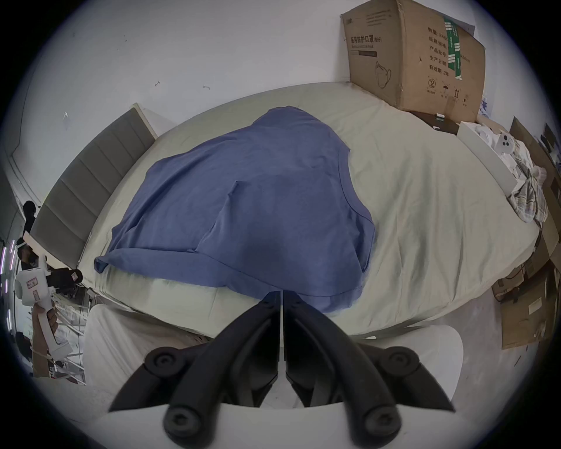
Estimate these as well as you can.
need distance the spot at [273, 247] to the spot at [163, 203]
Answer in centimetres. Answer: 31.6cm
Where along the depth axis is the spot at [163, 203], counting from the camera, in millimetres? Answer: 338mm
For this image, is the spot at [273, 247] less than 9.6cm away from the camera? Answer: no
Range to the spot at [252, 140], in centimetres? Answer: 39.5cm
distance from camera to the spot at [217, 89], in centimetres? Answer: 80.0cm
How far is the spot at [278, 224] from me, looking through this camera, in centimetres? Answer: 22.6cm
